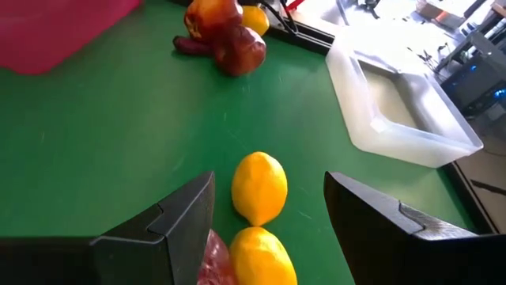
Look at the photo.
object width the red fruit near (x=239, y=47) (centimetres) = 7
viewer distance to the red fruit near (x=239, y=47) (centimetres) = 34
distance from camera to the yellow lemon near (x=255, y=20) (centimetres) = 42
